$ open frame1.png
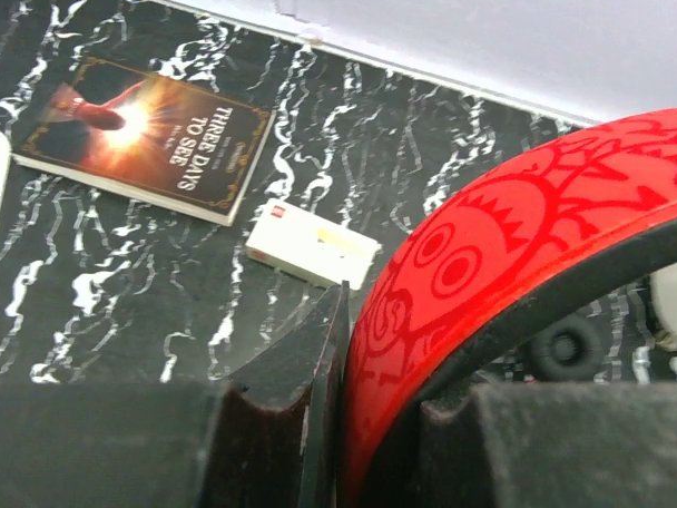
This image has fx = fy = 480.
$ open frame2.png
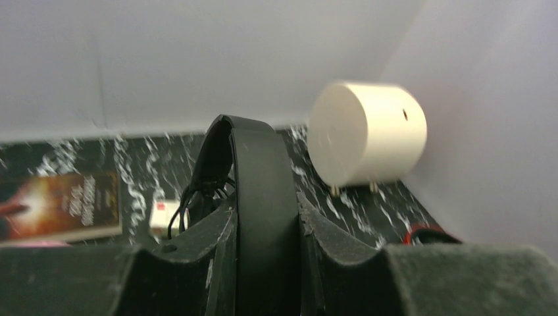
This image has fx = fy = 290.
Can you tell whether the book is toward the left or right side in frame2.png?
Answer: left
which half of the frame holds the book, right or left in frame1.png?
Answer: left
